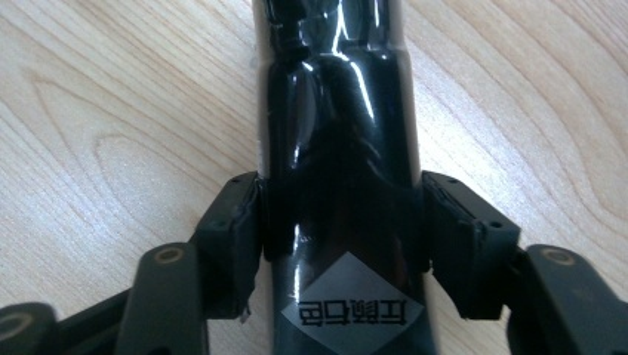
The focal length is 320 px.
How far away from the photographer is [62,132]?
108 mm

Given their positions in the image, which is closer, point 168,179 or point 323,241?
point 323,241

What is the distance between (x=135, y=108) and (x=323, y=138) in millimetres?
70

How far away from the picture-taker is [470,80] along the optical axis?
10.7 cm

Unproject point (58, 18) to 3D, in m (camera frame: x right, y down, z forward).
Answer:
(-0.084, -0.052, 0.106)

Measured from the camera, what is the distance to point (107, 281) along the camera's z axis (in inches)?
4.36

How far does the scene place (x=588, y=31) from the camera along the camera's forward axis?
0.106 meters

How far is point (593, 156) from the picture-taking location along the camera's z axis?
10.9cm

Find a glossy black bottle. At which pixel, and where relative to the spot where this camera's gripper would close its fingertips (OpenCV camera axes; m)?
[336,148], offset (-0.003, -0.013, -0.036)

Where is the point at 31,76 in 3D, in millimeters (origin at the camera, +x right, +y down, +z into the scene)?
(-94, -34, 107)

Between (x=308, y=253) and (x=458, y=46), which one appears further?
(x=458, y=46)

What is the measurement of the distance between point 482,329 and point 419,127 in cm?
7.4

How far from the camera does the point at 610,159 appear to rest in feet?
0.358

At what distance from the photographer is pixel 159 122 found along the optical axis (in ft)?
0.353

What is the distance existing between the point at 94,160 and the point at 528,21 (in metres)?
0.153

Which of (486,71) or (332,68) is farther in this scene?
(486,71)

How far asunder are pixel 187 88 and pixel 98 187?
45 millimetres

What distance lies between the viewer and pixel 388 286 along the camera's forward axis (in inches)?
3.07
